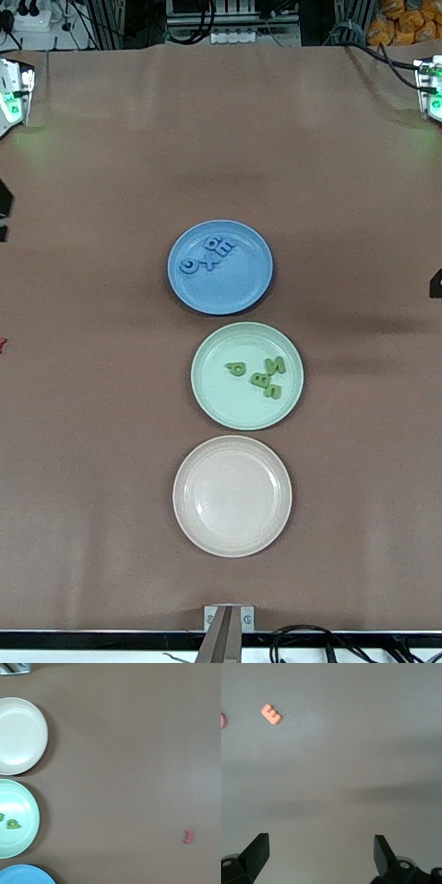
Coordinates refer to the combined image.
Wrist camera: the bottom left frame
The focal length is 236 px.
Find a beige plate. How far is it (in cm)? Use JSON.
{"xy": [9, 736], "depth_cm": 61.1}
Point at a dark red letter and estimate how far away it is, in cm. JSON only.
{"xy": [189, 836], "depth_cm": 57.1}
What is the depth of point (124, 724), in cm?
59.9
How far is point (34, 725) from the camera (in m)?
0.605
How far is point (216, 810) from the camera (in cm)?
57.5
